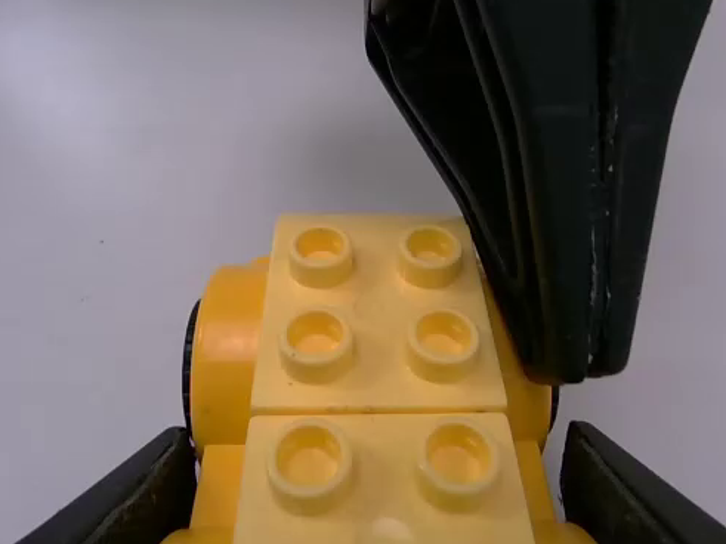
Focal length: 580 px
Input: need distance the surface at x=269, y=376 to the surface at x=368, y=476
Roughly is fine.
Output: 19 mm
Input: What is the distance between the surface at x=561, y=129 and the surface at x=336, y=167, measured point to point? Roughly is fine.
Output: 103 mm
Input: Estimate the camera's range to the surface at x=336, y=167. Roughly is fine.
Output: 166 mm
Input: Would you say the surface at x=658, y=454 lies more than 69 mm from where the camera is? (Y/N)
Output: Y
